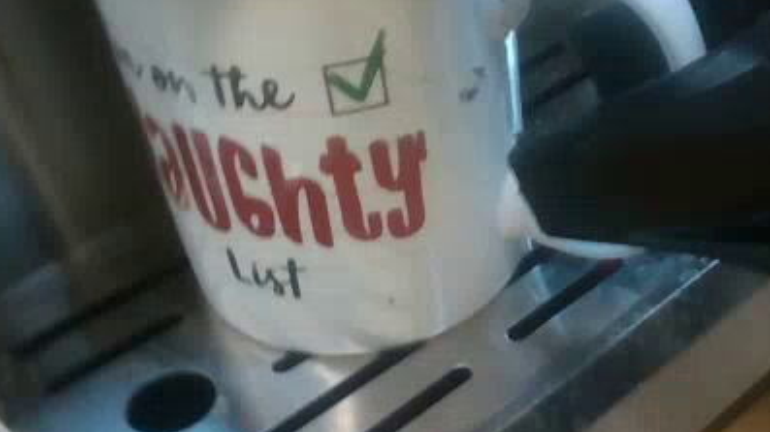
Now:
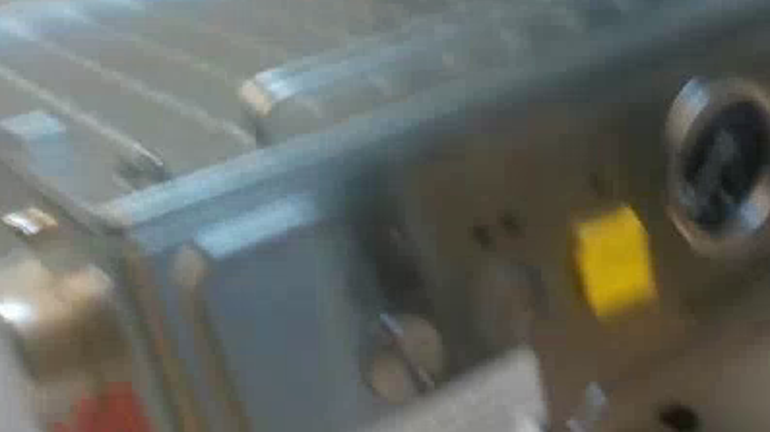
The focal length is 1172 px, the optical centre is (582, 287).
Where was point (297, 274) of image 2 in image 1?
out of view
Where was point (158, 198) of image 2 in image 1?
out of view
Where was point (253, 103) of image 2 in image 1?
out of view
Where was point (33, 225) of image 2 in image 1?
out of view
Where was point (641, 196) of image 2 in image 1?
out of view
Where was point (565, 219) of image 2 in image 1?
out of view
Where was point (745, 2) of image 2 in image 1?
out of view
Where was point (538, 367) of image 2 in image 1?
out of view
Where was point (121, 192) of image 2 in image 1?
out of view
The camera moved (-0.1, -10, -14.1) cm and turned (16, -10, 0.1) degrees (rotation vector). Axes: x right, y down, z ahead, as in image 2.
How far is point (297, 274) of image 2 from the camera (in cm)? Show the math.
Same point in image 1: out of view, so can't triangulate
Estimated depth ≈ 23.7 cm
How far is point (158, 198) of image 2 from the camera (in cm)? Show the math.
Same point in image 1: out of view, so can't triangulate
Estimated depth ≈ 22.2 cm
